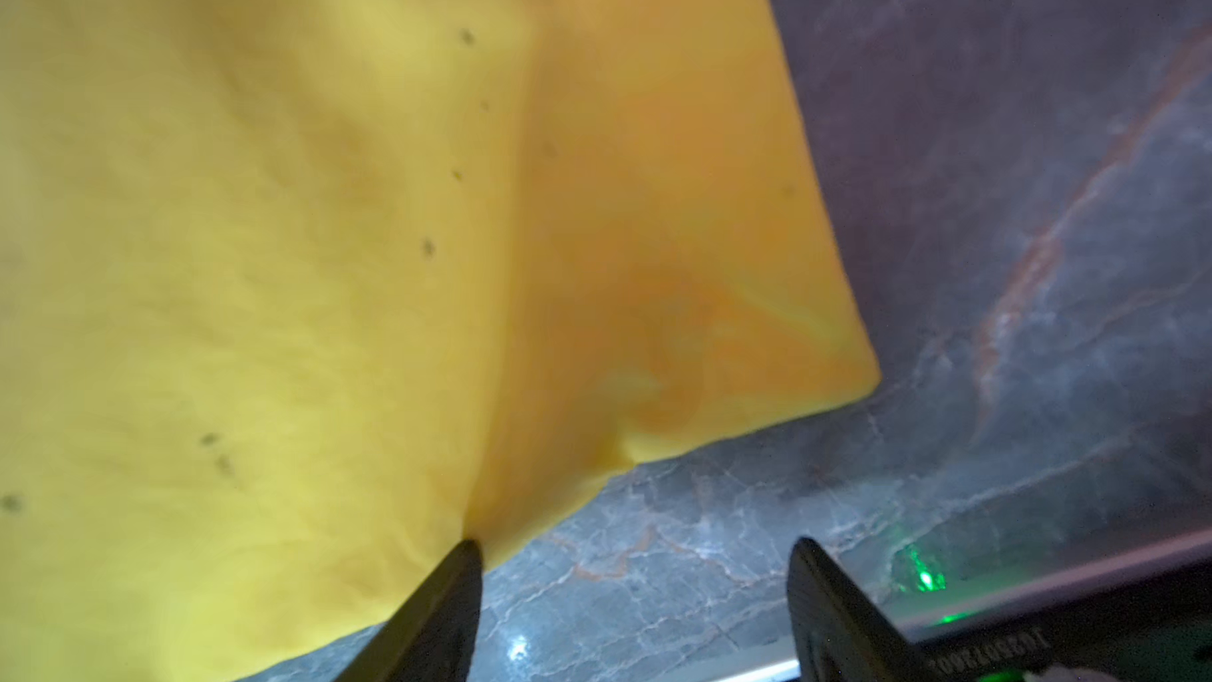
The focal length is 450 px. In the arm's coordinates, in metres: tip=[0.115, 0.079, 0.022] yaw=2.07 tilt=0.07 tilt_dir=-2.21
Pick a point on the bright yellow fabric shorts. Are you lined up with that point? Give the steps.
Bright yellow fabric shorts: at (419, 255)
Spot straight below the gripper: (628, 508)
Gap right in the picture ~ -0.038 m
Gap up in the picture ~ 0.060 m
Picture right, in the arm's axes = (cos(yaw), sin(yaw)) = (cos(2.07), sin(2.07)) = (-0.479, 0.878)
Picture up, in the arm's axes = (-sin(yaw), cos(yaw)) = (-0.878, -0.479)
Move = gap right * picture right + gap up * picture up = -0.038 * (-0.479, 0.878) + 0.060 * (-0.878, -0.479) = (-0.034, -0.062) m
New position = tip + move = (0.115, 0.079) + (-0.034, -0.062) = (0.081, 0.017) m
Length of the move = sqrt((-0.034)**2 + (-0.062)**2) = 0.071 m
Lined up (within 0.02 m)? 0.071 >= 0.02, so no
